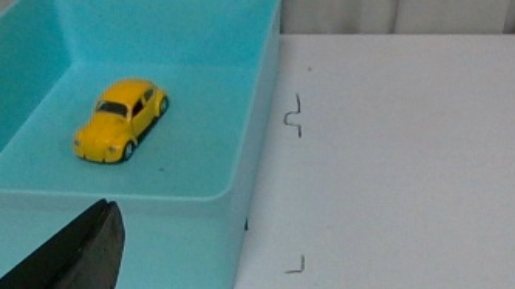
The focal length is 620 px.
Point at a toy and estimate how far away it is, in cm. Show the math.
Pixel: (129, 105)
Opposite edges: (89, 160), (149, 82)
Apparent size = √((149 − 89)² + (160 − 82)²) = 98 px
Real size ≈ 8.1 cm
Distance = focal length × real size / apparent size = 620 × 8.1 / 98 = 51.2 cm
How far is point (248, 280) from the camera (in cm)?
41.1
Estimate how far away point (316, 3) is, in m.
0.645
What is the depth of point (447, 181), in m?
0.501
